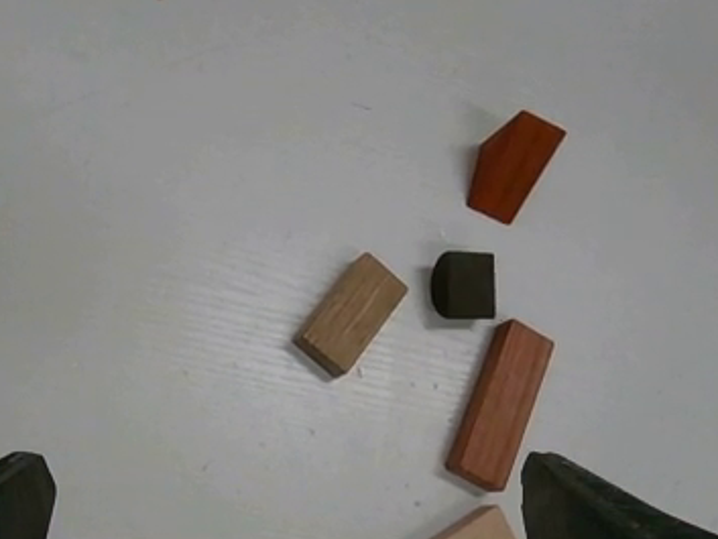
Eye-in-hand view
Of the two objects the short tan block @ column 352, row 314 and the small reddish block @ column 517, row 165, the farther one from the fingertips is the small reddish block.
As seen in the photo, from the reddish bar the gripper is off to the left.
Relative to the short tan block @ column 352, row 314, the dark cube @ column 462, row 281 is on the right in the image.
For the small reddish block @ column 517, row 165 versus the reddish bar in the camera frame, the vertical direction is up.
